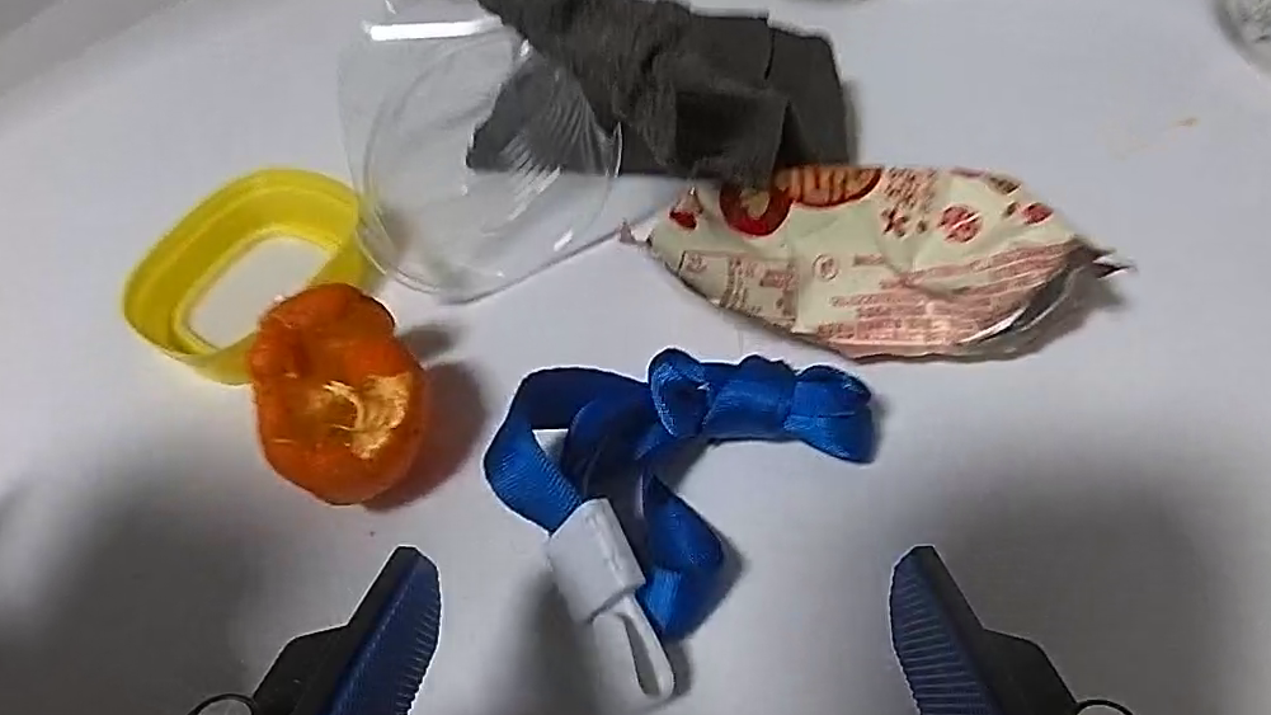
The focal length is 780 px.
If I tell a helper to swap the blue lanyard with the crinkled snack wrapper, in which direction would they carry the blue lanyard across the image, right or left?
right
To help a person at the camera spot the crinkled snack wrapper, should I tell them it's right or left of the blue lanyard?
right
When a scanner sweeps this picture from top to bottom, does it reach the crinkled snack wrapper earlier than the blue lanyard?
yes
